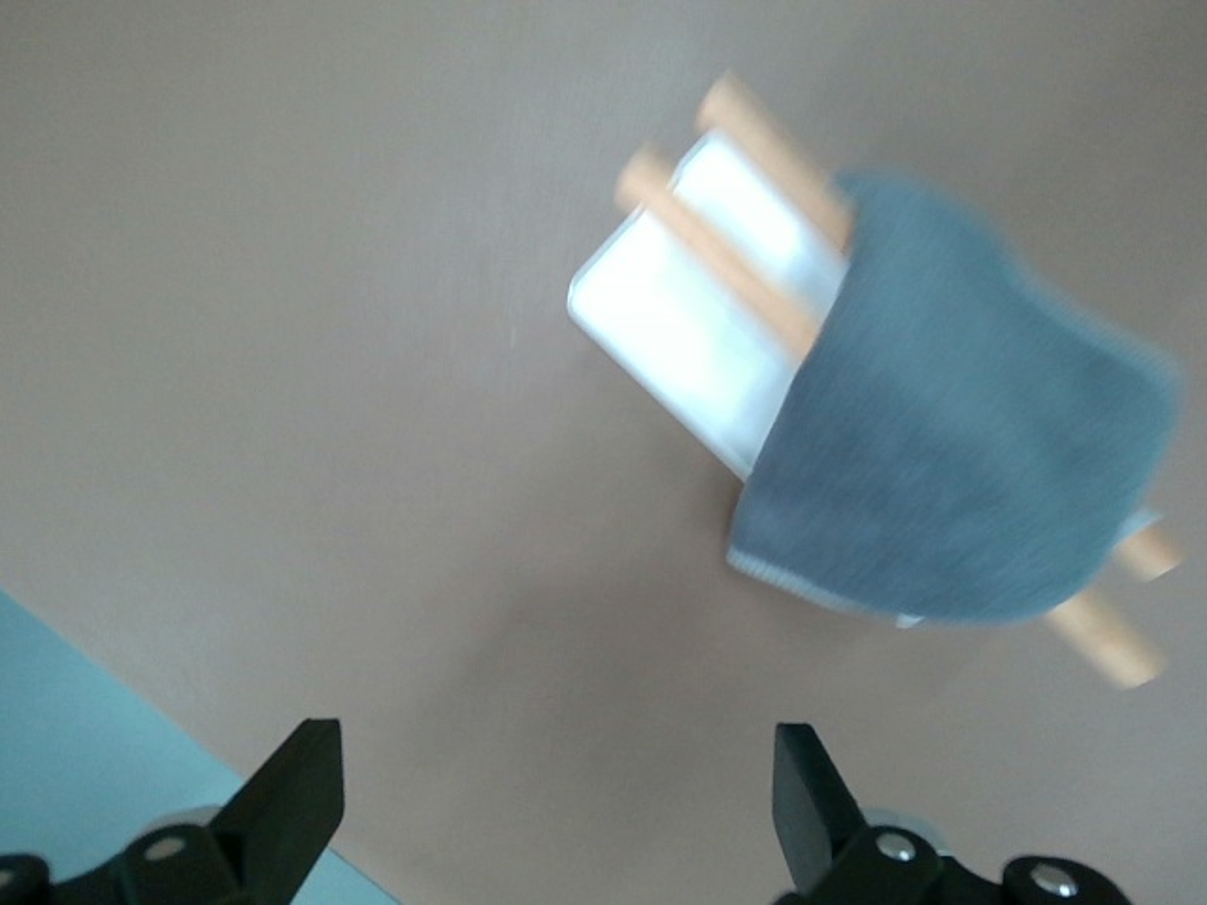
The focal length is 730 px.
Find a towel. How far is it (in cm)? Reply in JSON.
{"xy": [966, 444], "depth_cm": 22.6}
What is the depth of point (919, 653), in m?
0.372
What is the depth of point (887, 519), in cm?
24.8
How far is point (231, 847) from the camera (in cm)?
11.1
